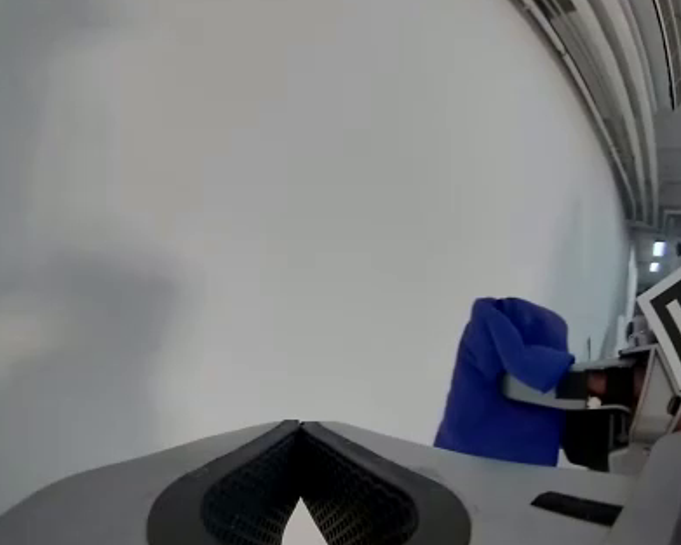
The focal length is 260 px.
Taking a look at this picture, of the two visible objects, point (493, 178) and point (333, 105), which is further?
point (493, 178)

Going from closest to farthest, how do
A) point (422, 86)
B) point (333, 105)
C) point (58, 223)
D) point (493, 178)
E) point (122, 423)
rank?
point (58, 223), point (122, 423), point (333, 105), point (422, 86), point (493, 178)

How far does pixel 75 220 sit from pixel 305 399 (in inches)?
17.71

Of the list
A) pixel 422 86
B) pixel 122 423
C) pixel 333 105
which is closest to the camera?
pixel 122 423

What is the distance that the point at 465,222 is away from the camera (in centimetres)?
56.2

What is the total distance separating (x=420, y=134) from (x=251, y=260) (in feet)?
1.312

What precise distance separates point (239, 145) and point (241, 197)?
0.077 m

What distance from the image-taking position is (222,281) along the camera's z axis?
341 millimetres

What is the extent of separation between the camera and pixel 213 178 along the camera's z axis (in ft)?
1.064

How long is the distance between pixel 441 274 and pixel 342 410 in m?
0.333

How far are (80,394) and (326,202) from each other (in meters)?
0.481

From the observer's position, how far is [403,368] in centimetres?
51.4

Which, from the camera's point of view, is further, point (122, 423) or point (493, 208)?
point (493, 208)

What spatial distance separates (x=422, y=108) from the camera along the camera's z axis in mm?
488

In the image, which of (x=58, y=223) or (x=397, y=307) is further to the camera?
(x=397, y=307)

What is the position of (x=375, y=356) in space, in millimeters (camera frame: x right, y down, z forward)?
(67, 154, 477)

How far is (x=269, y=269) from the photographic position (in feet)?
1.219

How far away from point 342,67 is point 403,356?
0.543 meters

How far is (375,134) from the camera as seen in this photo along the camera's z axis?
1.445ft

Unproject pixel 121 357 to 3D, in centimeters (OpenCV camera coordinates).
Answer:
(-30.4, 11.7, 27.7)

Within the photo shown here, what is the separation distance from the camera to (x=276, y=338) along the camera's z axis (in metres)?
0.384

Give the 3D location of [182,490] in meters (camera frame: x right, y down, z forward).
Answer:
(-0.038, 0.055, 0.045)

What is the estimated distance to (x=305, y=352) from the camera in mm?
410
